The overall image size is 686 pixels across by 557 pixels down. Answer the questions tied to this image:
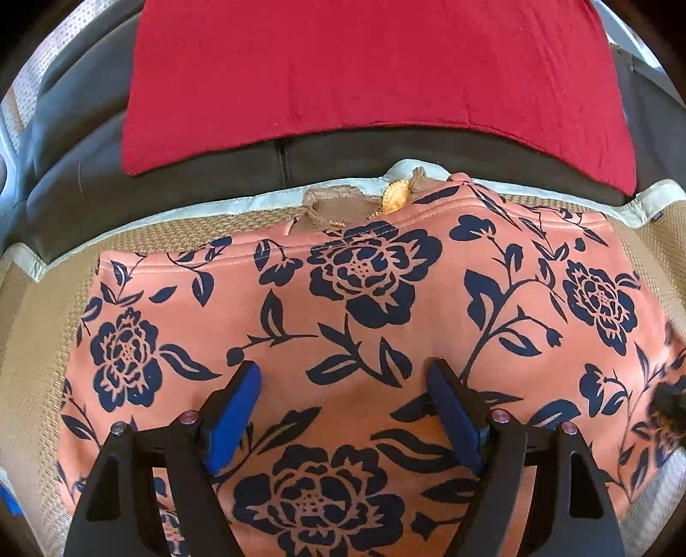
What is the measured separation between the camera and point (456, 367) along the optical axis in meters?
0.107

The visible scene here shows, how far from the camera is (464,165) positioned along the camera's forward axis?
0.279 metres

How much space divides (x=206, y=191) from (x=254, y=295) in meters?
0.224

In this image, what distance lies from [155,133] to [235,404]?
33.9cm

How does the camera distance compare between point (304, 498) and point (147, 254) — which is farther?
point (147, 254)

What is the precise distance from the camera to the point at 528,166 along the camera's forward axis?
0.859 feet

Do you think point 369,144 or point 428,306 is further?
point 369,144

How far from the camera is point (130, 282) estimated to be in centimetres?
16.7

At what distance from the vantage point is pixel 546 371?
3.56 inches

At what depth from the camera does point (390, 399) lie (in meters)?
0.109

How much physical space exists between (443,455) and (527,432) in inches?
1.50

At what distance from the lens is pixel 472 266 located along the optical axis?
12.9 cm

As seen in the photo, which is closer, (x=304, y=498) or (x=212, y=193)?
(x=304, y=498)

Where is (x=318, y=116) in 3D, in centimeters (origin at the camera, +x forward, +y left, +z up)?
(24.3, 2.4, 19.2)

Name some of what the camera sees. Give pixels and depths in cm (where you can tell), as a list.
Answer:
- woven tan mat [39, 326]
- red rectangular fabric cover [377, 73]: 20.8 cm
- dark grey cushioned backrest [129, 189]: 26.4 cm
- crumpled brown scrap [335, 206]: 20.5 cm

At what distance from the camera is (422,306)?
127 mm

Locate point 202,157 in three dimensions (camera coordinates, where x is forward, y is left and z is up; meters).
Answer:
(0.261, 0.170, 0.165)

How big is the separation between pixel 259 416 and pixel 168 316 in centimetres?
9.9
